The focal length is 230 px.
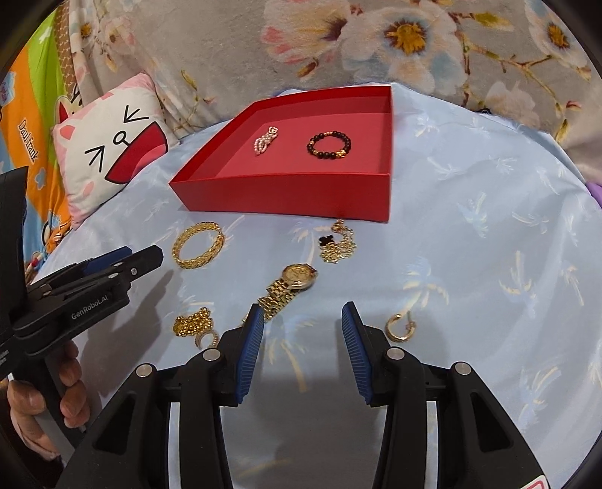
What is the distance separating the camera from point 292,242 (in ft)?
0.64

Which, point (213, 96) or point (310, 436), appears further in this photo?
point (213, 96)

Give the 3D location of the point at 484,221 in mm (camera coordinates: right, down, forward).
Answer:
(167, -29, 166)

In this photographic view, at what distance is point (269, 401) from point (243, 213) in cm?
18.4

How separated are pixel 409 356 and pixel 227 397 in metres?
0.07

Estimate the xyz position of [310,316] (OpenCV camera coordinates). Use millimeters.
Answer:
(6, 41, 147)

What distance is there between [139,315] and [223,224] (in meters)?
0.13

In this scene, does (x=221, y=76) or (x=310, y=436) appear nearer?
(x=310, y=436)

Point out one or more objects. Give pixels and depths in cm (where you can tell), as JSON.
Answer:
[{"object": "black clover", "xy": [326, 240], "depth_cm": 18.7}, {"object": "gold bangle", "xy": [198, 245]}, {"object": "gold hoop earring", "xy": [401, 327]}, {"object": "dark bead bracelet", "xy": [329, 145]}, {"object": "gold watch", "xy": [290, 284], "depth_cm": 15.6}, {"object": "red tray", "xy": [294, 196], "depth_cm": 19.5}]

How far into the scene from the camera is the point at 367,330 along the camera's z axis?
0.09 m

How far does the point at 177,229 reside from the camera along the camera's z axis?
24.9cm

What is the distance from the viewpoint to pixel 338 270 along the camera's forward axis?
0.17m

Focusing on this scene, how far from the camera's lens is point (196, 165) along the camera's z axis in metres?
0.27

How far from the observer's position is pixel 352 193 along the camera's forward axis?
17.3cm

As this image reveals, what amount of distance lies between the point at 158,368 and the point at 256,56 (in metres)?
0.52

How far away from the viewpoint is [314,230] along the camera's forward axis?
0.658ft

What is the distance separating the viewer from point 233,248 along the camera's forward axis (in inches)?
8.08

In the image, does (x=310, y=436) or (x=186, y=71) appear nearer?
(x=310, y=436)
